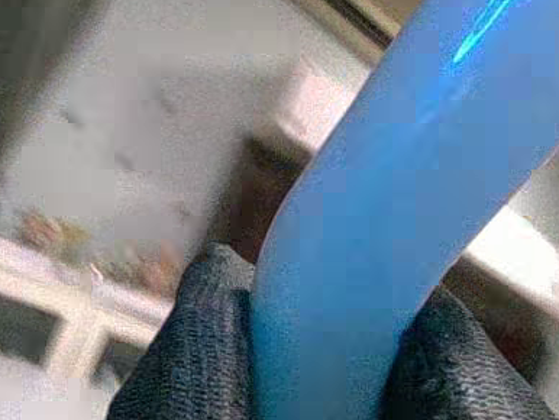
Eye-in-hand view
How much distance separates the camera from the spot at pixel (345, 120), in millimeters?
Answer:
77
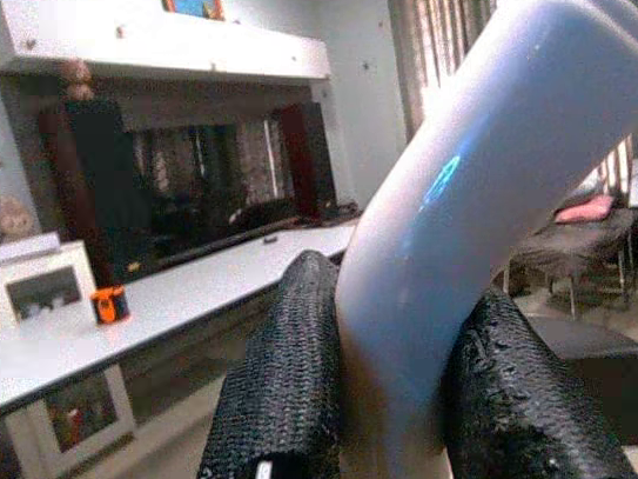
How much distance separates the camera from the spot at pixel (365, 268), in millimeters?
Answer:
72
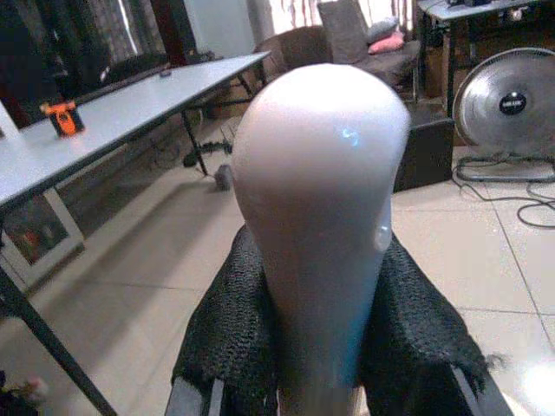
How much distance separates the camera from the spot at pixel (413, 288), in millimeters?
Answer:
64
